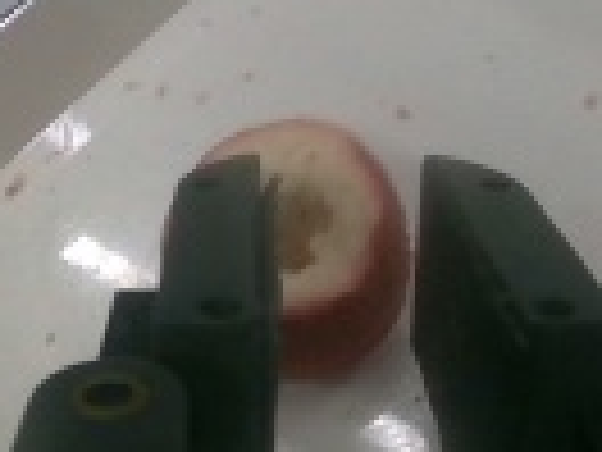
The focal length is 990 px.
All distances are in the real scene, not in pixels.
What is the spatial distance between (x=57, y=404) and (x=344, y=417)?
0.210 ft

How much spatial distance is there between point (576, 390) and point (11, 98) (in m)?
0.11

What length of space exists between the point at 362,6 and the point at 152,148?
42mm

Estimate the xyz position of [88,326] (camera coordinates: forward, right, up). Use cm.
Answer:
(13.7, -3.0, -1.4)

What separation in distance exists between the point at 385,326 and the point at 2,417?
0.06m

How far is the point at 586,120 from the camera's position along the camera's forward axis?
14.3cm

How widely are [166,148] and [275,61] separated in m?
0.02

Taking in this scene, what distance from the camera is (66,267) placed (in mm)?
144

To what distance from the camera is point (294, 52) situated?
15.9 cm

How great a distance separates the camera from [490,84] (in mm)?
149

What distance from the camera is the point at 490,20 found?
15.6cm

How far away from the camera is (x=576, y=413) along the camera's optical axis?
0.242 feet

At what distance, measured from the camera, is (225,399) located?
7.2cm

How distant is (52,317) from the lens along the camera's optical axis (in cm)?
14.0

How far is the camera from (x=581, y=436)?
0.243ft

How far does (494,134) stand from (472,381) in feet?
0.22

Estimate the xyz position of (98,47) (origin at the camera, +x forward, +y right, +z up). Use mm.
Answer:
(160, -33, 29)

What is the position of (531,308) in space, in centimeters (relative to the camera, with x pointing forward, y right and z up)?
(7.4, 1.7, -0.6)
